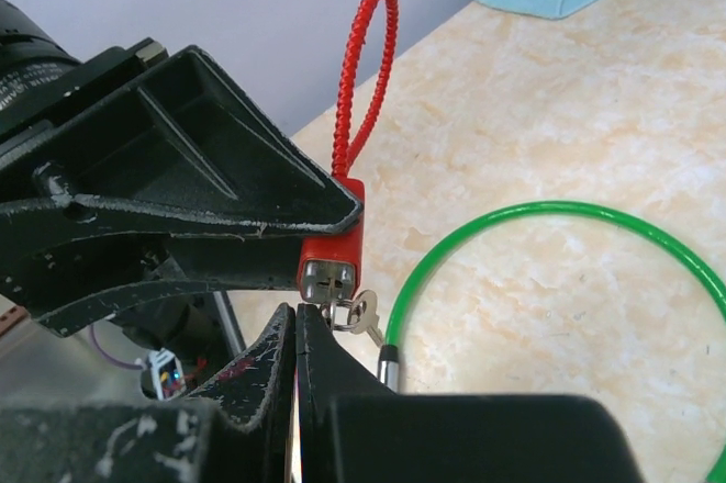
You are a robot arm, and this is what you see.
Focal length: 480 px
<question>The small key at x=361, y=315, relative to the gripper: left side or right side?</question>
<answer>Right.</answer>
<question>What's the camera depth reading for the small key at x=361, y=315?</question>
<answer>About 6.4 in.</answer>
